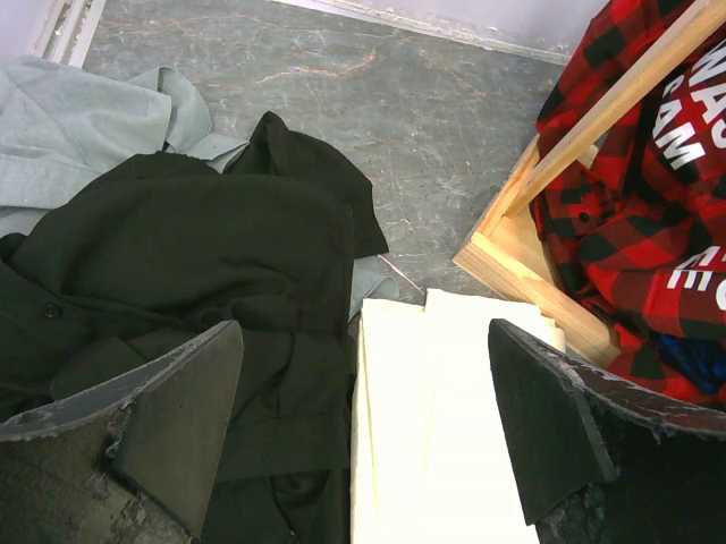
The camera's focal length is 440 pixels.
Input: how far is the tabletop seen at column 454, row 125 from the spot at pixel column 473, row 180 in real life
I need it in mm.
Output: Around 88 mm.
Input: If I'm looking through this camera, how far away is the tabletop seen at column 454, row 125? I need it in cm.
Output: I'd estimate 59.1 cm.
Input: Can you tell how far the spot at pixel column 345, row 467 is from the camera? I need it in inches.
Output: Approximately 13.4 in.
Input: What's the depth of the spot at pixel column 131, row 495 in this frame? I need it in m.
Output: About 0.078 m.
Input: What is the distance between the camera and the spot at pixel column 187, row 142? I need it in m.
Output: That's 0.455 m.
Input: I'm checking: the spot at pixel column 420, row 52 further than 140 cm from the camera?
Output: No.
